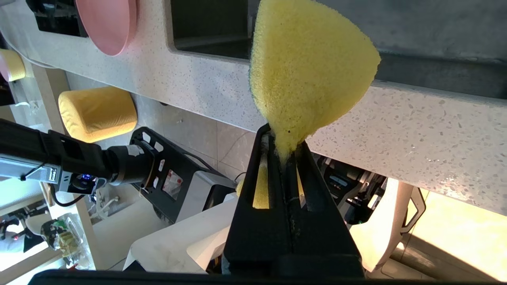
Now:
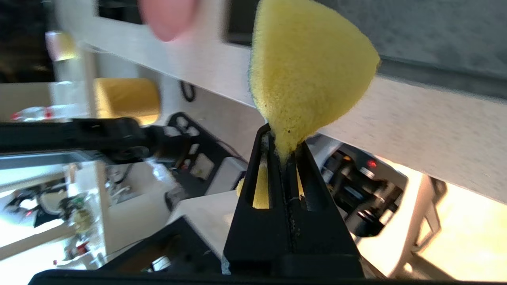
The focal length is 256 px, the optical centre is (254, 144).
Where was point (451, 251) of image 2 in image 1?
[439, 225]
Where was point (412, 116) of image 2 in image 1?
[375, 119]
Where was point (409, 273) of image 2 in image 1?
[402, 251]
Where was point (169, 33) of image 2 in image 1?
[114, 45]
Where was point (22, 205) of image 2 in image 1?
[9, 230]
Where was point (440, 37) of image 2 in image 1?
[401, 20]
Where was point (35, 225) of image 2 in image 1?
[24, 250]
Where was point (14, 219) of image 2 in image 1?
[2, 246]
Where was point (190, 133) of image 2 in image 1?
[156, 148]
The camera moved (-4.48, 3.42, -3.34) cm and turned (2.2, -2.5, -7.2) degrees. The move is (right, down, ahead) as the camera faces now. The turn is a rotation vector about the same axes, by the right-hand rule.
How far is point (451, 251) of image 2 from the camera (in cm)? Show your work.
In image 1: (439, 225)
Lens distortion: small
Corrected for the turn = (439, 225) rotated by (-2.2, 2.5, 7.2) degrees = (447, 263)
Shift in y = 263 - 251 = 12 px
Pixels from centre = 263 - 144 = 119 px
Depth = (focal length * move down - pixels from centre * move ahead) / shift = (256 * 3.42 - 119 * (-3.34)) / 12 = (875.52 - (-397.46)) / 12 = 1272.98 / 12 = 106.1 cm
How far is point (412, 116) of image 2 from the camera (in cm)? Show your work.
In image 1: (375, 119)
Lens distortion: small
Corrected for the turn = (375, 119) rotated by (-2.2, 2.5, 7.2) degrees = (390, 145)
Shift in y = 145 - 116 = 29 px
Pixels from centre = 145 - 144 = 1 px
Depth = (focal length * move down - pixels from centre * move ahead) / shift = (256 * 3.42 - 1 * (-3.34)) / 29 = (875.52 - (-3.34)) / 29 = 878.86 / 29 = 30.3 cm
